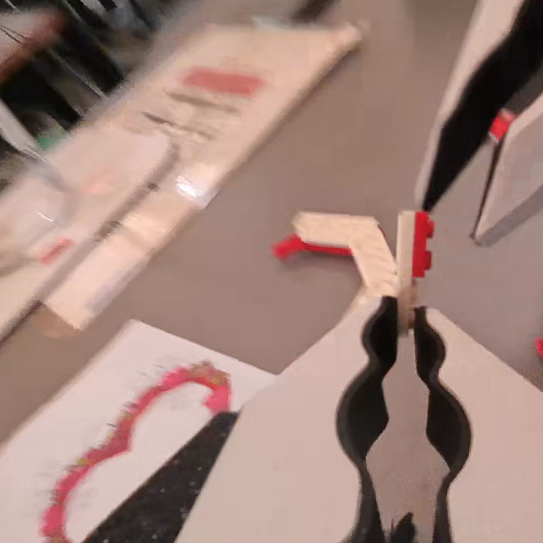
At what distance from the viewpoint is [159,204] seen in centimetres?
41.0

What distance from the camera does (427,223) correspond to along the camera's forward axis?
134 millimetres

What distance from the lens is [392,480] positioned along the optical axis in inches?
7.05

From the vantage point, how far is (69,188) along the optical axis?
0.488 m

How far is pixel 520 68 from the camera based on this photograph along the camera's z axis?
149 mm

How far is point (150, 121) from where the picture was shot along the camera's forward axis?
51.6cm

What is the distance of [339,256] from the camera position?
0.913 feet
